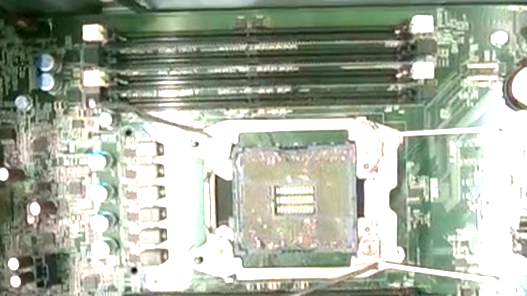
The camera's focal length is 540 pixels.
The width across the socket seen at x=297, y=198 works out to 9cm.
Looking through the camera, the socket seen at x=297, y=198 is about 26cm away.
